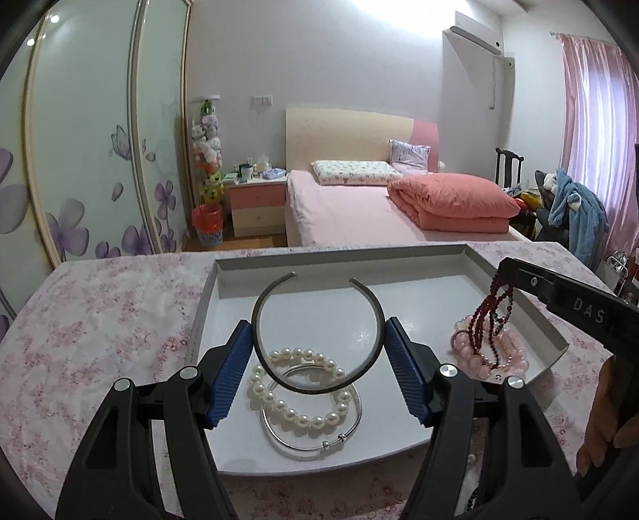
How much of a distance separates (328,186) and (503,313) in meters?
1.562

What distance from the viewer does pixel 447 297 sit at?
0.835ft

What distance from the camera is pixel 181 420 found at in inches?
1.81

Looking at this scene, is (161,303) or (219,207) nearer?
(161,303)

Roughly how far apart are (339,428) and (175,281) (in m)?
0.247

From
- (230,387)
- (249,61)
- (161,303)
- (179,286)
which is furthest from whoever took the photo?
(249,61)

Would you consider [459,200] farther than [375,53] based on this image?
No

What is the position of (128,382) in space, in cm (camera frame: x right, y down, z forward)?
(-6.1, 3.9, 5.4)

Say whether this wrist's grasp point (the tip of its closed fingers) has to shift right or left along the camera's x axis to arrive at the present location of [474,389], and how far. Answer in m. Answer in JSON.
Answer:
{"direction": "right", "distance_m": 0.047}

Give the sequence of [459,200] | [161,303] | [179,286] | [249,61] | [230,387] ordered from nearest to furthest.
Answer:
1. [230,387]
2. [161,303]
3. [179,286]
4. [459,200]
5. [249,61]

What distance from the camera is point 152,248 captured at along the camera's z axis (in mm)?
1303

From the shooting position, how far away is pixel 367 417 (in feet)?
0.467

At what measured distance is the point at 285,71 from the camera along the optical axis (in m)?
1.617

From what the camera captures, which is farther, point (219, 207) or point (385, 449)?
point (219, 207)

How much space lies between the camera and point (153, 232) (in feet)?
4.153

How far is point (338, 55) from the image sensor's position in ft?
5.233

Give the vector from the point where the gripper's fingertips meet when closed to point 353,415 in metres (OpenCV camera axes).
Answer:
(0.024, 0.071, 0.012)

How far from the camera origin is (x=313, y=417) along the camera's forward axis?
0.461 ft

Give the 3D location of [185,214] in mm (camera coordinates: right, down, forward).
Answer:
(-1128, -383, 1850)

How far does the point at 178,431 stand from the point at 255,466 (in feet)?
0.351

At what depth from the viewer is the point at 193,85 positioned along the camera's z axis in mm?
1506

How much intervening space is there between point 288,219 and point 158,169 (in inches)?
38.88

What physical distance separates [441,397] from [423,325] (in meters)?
0.175

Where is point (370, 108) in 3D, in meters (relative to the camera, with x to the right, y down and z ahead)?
(0.470, -1.361, 1.889)

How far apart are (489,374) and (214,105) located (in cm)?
221.7

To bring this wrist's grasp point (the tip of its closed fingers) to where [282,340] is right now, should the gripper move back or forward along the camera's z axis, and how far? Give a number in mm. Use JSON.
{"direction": "forward", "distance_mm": 73}

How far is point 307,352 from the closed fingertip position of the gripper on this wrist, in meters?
0.060
